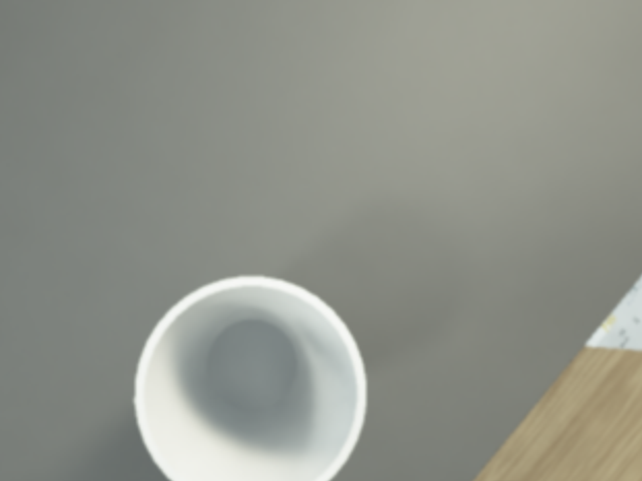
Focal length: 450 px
1. Depth to the cup at (250, 395), please. Roughly is fine.
~265 millimeters
2. What's the camera's distance to the spot at pixel (188, 236)? Roughly is fine.
~280 millimeters
3. Taking the spot at pixel (102, 116) as the reference, how far behind it is the spot at pixel (562, 58) in depth? Roughly is fine.
~57 millimeters
